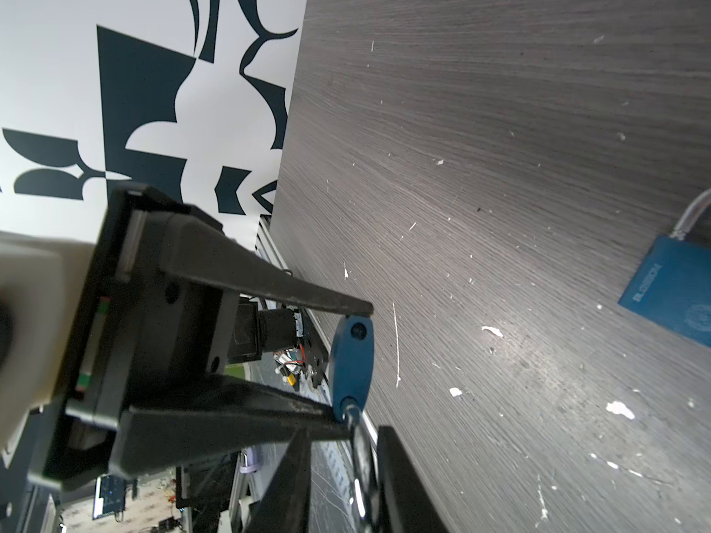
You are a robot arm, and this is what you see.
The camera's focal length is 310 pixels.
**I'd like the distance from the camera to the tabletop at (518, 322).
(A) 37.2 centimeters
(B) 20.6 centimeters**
B

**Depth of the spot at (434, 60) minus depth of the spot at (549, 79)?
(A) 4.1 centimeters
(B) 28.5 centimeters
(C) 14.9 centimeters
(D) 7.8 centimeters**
D

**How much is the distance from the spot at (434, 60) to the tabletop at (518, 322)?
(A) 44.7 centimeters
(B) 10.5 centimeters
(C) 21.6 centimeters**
C

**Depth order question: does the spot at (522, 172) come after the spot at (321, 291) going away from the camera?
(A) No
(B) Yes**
B

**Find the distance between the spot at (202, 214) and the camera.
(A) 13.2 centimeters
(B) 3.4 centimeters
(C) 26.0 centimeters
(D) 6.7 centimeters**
A

